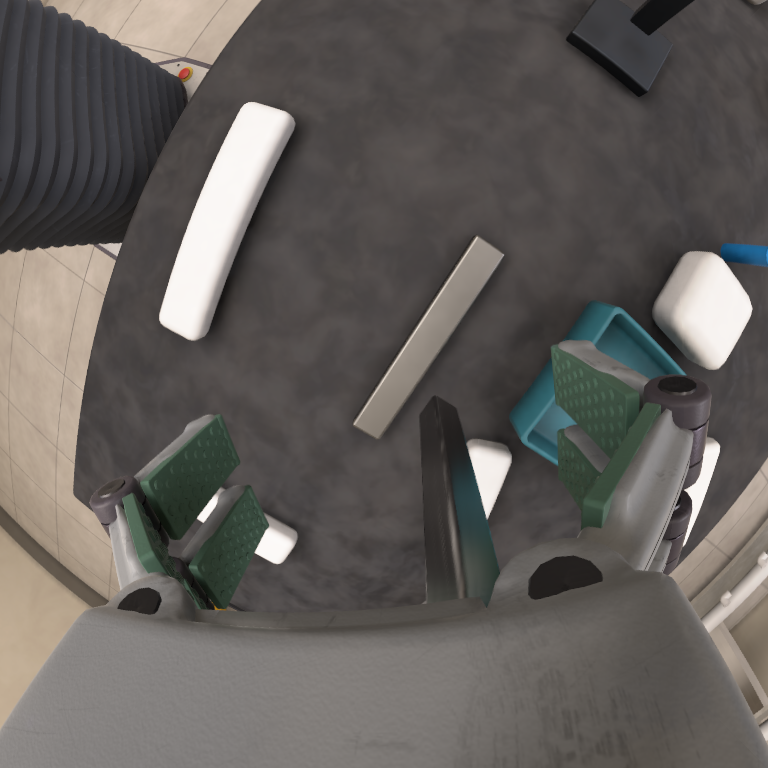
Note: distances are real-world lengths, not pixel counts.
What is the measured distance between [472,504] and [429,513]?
0.50 inches

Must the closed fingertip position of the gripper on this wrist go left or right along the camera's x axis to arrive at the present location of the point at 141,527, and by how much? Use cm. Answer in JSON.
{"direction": "left", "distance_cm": 5.3}

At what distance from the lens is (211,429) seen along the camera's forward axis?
0.12m

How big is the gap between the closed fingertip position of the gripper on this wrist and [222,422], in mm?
60

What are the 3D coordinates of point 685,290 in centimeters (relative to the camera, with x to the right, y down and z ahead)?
(26.2, -8.1, 25.3)

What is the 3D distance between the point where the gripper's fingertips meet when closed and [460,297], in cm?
20.7

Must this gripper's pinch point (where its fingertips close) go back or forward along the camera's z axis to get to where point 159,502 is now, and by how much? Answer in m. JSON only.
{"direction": "back", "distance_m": 0.041}

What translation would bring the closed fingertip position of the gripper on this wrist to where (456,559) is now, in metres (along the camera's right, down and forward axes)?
(0.013, 0.017, -0.049)

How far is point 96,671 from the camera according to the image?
2.7 cm

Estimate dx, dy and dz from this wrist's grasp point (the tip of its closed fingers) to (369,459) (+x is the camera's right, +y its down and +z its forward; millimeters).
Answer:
(-18, 52, 246)

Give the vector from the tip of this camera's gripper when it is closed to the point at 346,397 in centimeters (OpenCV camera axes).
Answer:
(-3.8, -1.0, 22.6)

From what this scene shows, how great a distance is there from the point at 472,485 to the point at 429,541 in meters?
0.03

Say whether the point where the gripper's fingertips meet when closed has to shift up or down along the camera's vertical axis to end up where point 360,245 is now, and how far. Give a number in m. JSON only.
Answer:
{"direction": "up", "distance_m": 0.139}

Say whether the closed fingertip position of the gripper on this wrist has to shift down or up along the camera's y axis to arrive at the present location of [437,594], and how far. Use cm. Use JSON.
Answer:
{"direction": "down", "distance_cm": 2.4}

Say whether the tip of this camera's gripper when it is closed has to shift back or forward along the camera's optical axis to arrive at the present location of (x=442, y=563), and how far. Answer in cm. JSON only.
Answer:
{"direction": "back", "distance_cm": 4.5}

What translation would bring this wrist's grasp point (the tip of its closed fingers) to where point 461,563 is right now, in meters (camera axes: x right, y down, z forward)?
(0.014, 0.017, -0.051)

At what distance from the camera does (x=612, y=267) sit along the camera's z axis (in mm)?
296

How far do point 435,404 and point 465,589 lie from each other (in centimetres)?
10.2

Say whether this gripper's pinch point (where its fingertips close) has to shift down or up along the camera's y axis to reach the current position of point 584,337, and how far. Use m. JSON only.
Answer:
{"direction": "up", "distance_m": 0.061}

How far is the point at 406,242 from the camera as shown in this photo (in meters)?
0.30
